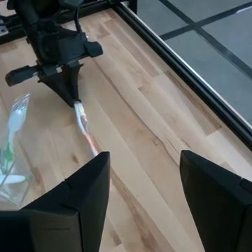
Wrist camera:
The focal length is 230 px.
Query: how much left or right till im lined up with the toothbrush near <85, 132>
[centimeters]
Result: 8.7 left
